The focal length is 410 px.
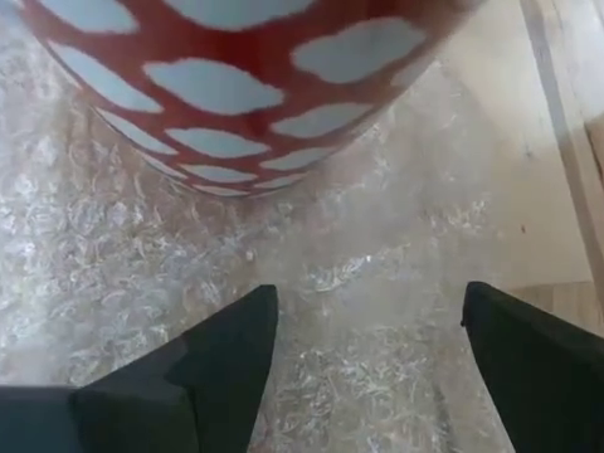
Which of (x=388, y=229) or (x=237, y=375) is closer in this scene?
(x=237, y=375)

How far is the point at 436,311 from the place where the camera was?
0.124 meters

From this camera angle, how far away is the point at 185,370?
0.205 ft

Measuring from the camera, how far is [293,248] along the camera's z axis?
121mm

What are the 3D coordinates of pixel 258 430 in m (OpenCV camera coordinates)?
(-0.011, 0.052, 0.104)

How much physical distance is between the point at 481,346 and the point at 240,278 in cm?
6.5

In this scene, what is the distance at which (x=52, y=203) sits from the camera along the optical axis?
11.1 cm

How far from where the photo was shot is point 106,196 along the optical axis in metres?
0.115

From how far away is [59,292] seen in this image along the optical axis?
0.105 meters

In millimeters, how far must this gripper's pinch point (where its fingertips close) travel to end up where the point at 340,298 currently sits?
13

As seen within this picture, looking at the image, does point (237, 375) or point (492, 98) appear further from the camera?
point (492, 98)

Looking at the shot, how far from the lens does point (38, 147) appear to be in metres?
0.115

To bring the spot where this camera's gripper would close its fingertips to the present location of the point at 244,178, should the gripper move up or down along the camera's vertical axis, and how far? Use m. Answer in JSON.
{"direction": "up", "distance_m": 0.030}

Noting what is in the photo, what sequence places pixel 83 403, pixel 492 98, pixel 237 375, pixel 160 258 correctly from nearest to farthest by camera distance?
pixel 83 403
pixel 237 375
pixel 160 258
pixel 492 98

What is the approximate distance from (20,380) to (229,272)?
53mm

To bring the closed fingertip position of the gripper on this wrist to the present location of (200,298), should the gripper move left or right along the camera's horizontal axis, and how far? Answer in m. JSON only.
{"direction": "left", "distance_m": 0.045}

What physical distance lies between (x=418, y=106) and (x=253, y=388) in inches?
4.45

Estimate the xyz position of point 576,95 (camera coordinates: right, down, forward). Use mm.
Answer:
(120, -57, 169)

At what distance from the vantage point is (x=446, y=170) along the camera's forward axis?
5.56 inches

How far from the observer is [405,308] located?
0.401 ft

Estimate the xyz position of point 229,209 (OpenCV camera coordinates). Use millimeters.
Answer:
(-21, -5, 121)

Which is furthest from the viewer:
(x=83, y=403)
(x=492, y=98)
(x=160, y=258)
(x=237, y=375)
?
(x=492, y=98)

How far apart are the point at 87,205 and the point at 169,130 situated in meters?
0.057

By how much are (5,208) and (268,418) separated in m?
0.086

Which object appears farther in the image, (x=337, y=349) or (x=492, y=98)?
(x=492, y=98)

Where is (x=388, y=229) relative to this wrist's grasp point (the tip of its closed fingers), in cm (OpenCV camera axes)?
(1.0, -1.8, 2.1)
